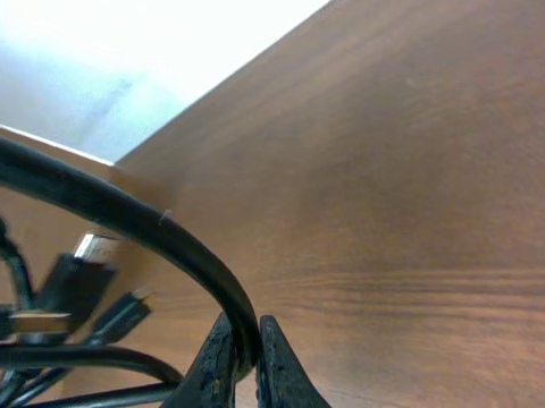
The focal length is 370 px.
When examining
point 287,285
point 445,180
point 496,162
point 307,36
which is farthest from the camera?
point 307,36

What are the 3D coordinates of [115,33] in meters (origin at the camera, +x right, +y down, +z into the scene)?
(-0.260, -0.282, 0.591)

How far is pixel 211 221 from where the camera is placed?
1.889 ft

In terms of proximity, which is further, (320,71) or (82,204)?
(320,71)

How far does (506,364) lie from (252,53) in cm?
54.8

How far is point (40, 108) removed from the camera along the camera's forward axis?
807 mm

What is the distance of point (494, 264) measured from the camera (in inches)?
10.87

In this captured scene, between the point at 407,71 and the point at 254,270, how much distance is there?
28.5cm

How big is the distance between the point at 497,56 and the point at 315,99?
0.208 m

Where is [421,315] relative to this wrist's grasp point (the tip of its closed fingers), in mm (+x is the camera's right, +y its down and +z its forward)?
(125, 56, 208)

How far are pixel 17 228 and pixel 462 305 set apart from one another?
953 millimetres

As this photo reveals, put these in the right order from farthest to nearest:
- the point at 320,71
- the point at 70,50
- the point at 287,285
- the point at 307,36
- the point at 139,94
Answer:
the point at 139,94 → the point at 70,50 → the point at 307,36 → the point at 320,71 → the point at 287,285

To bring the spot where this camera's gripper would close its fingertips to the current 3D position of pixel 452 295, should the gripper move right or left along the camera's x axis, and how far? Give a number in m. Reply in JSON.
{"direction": "right", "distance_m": 0.144}

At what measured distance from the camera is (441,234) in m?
0.311

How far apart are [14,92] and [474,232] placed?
0.890 m

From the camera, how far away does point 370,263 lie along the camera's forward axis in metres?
0.351

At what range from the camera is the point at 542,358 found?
0.796 ft

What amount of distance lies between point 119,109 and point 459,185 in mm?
718

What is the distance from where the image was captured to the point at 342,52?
46.3 cm

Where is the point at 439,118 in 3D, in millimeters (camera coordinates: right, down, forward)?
(152, -78, 342)

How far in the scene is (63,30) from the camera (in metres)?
0.588

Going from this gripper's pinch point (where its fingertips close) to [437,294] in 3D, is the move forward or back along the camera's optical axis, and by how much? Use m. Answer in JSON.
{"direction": "forward", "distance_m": 0.204}

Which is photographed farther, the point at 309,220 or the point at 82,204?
the point at 309,220

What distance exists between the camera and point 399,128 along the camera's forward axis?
371mm

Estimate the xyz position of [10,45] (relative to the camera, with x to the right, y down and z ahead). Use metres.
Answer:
(-0.468, -0.284, 0.628)

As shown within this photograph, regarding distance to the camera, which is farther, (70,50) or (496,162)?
(70,50)

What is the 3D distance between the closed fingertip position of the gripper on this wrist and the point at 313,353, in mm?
300
